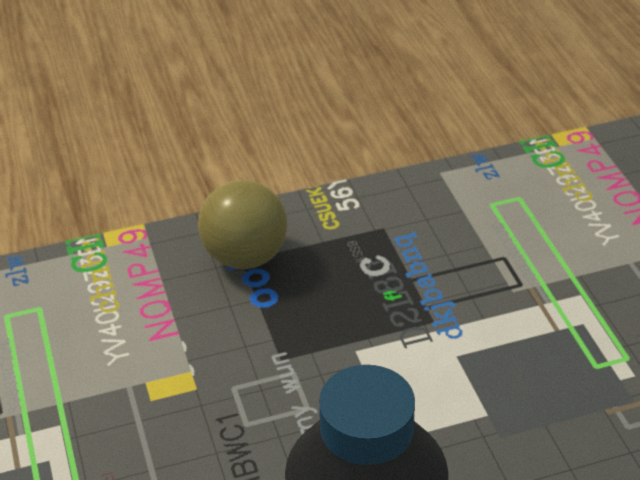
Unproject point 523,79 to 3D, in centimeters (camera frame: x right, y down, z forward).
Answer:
(32.2, -25.4, 198.7)

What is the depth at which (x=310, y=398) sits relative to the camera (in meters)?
0.55

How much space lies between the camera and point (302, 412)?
21.44 inches

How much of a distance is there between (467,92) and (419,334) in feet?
4.68

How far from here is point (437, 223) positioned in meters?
0.63

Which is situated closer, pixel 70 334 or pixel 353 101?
pixel 70 334

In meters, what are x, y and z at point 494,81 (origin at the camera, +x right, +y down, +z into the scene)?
(0.276, -0.251, 1.985)

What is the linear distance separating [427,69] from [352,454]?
1668mm

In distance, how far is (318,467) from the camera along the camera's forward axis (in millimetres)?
400

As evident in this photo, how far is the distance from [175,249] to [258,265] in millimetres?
49

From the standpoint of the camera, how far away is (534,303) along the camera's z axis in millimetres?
591

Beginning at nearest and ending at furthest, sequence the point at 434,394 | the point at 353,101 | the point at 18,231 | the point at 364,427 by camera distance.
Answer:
1. the point at 364,427
2. the point at 434,394
3. the point at 18,231
4. the point at 353,101

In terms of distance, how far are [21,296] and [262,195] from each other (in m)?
0.13

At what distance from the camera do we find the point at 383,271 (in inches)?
23.96

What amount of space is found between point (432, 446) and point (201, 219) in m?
0.22

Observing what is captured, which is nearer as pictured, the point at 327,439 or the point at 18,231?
the point at 327,439

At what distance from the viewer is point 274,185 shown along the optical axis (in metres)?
1.81

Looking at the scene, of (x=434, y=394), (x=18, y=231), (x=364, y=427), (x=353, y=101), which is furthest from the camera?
(x=353, y=101)

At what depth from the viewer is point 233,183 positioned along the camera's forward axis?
0.59 m

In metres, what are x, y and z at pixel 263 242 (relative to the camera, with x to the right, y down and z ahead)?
(-0.026, 0.001, 0.587)

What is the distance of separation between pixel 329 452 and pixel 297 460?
0.02 metres

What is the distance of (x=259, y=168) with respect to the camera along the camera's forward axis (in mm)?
1836

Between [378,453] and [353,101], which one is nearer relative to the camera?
[378,453]
